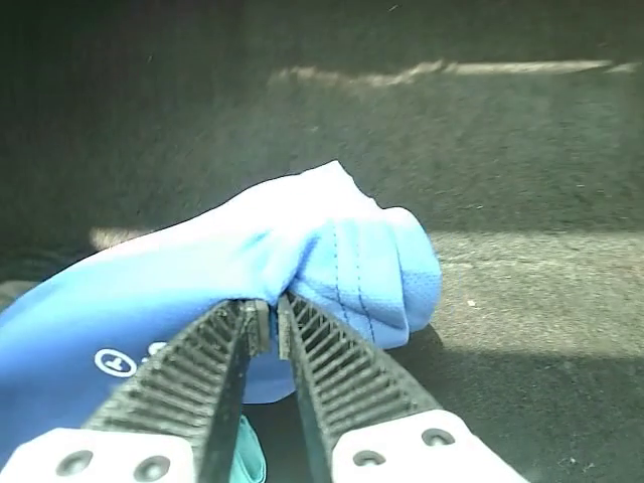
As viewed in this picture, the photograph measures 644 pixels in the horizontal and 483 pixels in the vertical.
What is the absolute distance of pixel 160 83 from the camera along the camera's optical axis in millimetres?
289

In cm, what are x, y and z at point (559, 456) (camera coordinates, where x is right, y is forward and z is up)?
(15.2, 28.0, -13.6)

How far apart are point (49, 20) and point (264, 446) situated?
30.5 centimetres

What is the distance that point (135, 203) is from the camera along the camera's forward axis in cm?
28.9

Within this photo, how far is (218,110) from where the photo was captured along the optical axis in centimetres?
28.6

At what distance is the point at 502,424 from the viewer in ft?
0.925

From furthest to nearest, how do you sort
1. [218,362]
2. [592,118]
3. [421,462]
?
1. [592,118]
2. [218,362]
3. [421,462]

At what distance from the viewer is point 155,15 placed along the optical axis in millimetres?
290

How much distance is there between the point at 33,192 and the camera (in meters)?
0.299

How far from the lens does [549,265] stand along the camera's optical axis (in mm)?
279

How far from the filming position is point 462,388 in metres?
0.284

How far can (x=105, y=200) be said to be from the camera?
0.290m

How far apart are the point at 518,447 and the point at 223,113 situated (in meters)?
0.274

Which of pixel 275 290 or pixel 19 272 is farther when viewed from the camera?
pixel 19 272

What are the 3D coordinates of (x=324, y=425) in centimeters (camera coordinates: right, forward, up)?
(0.2, 8.4, -3.5)

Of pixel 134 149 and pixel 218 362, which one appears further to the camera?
pixel 134 149

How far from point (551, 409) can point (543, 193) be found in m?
0.132

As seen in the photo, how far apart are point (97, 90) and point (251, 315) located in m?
0.235

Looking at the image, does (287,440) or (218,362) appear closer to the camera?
(218,362)

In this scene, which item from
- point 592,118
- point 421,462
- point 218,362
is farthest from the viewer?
point 592,118

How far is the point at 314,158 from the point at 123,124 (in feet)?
0.404

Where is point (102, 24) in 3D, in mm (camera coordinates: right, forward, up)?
(-133, 292, 134)

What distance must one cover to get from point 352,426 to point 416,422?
1.1cm
